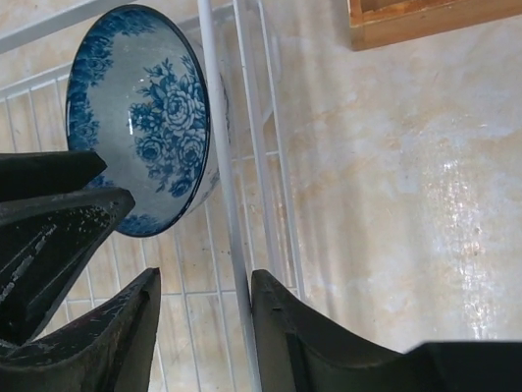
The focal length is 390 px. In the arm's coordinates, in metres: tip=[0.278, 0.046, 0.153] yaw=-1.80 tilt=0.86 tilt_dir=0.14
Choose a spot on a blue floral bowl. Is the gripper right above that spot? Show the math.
Blue floral bowl: pixel (138, 103)
Spot straight below the gripper: (283, 232)
Gap right in the picture: about -0.078 m
Gap up in the picture: about 0.084 m
Picture right, in the arm's axes = (cos(yaw), sin(yaw)) = (cos(-1.80), sin(-1.80)) = (-0.227, -0.974)
Picture up, in the arm's axes = (-sin(yaw), cos(yaw)) = (0.974, -0.227)
Move = gap right * picture right + gap up * picture up = -0.078 * (-0.227, -0.974) + 0.084 * (0.974, -0.227) = (0.100, 0.057) m
New position = tip + move = (0.278, 0.046) + (0.100, 0.057) = (0.378, 0.103) m
Distance to move = sqrt(0.100^2 + 0.057^2) = 0.115 m
Lined up (within 0.02 m)? 0.115 >= 0.02, so no
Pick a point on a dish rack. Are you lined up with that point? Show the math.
Dish rack: pixel (194, 256)
Spot straight below the gripper: (283, 232)
Gap right in the picture: about -0.070 m
Gap up in the picture: about -0.024 m
Picture right, in the arm's axes = (cos(yaw), sin(yaw)) = (cos(-1.80), sin(-1.80)) = (-0.227, -0.974)
Picture up, in the arm's axes = (-sin(yaw), cos(yaw)) = (0.974, -0.227)
Move = gap right * picture right + gap up * picture up = -0.070 * (-0.227, -0.974) + (-0.024) * (0.974, -0.227) = (-0.007, 0.074) m
New position = tip + move = (0.278, 0.046) + (-0.007, 0.074) = (0.271, 0.120) m
Distance to move = sqrt((-0.007)^2 + 0.074^2) = 0.074 m
Lined up (within 0.02 m)? 0.074 >= 0.02, so no
